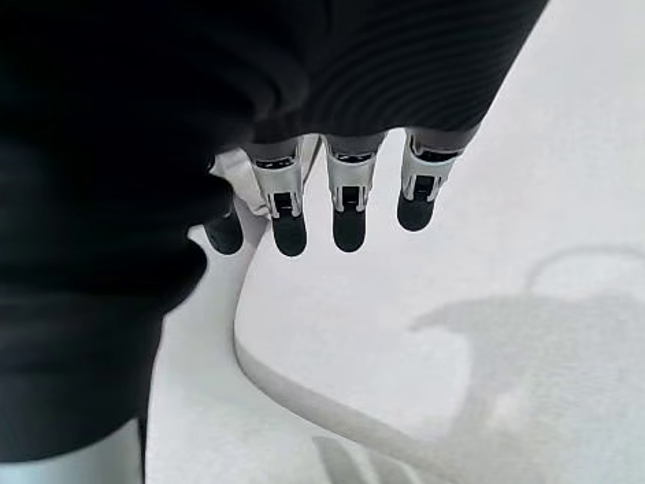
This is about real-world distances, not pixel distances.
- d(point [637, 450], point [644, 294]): 98 millimeters.
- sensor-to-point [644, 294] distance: 272 millimeters.
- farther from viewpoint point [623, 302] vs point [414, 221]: Point [623, 302].
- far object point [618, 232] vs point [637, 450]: Point [618, 232].
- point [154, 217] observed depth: 63 millimeters.
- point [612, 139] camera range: 335 millimeters.
